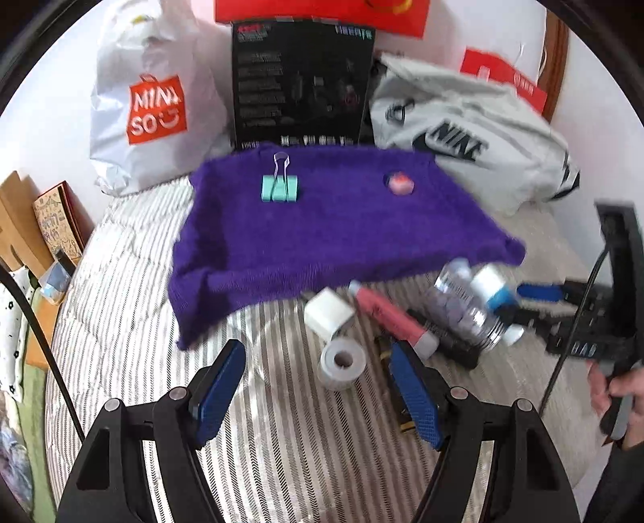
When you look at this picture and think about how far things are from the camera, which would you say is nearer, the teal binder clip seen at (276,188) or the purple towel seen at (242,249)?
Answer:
The purple towel
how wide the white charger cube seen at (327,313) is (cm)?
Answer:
3.0 centimetres
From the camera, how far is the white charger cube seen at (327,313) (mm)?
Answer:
172 millimetres
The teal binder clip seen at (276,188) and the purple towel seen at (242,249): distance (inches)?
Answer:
3.6 inches
